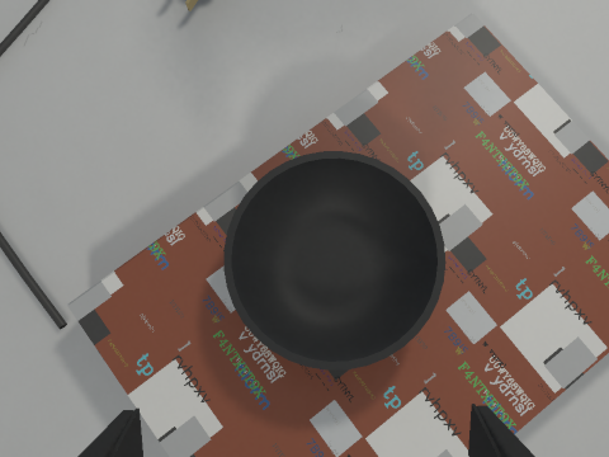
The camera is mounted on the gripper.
how far past pixel (379,222) is pixel (29,144), depth-wise
Roughly is fine.
Answer:
45mm
Please compare pixel (348,296) and pixel (390,53) and say which is nearer to the camera.
Answer:
Pixel (348,296)
please estimate depth for the bowl located at (334,260)
Roughly is fine.
Answer:
242mm
How far is the book located at (497,315) from me, looking through this camera? Roughly is fine.
Answer:
240mm
Checking: how far is pixel (458,278) from my camera right now? Roughly is fine.
Answer:
243mm
Find the distance between pixel (458,278) and the book located at (497,315). Roughly is fine.
Answer:
22mm
